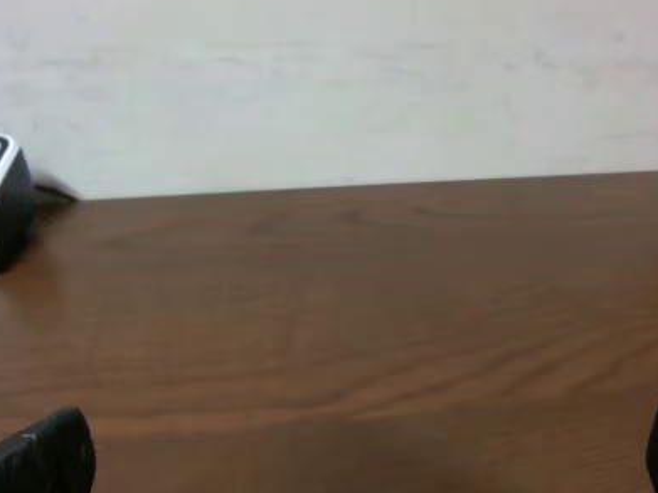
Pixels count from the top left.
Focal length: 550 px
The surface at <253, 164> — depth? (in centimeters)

58.0cm

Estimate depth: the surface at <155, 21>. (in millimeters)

507mm

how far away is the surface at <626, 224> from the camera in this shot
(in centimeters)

51.1cm

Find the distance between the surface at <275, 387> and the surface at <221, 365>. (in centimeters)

4.3cm

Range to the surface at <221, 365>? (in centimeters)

35.5cm

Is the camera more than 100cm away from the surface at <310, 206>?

no

